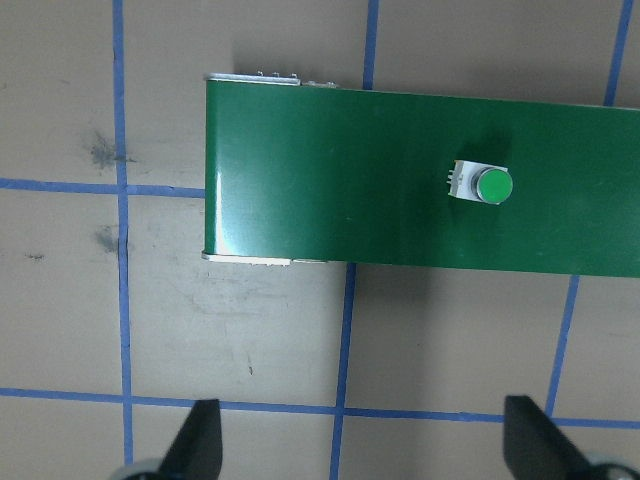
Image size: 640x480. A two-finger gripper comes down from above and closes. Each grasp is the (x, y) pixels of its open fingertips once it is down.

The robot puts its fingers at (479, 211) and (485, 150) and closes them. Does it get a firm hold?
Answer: Yes

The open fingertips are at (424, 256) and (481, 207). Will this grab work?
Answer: No

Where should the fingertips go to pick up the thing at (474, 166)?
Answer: [[472, 211], [480, 149]]

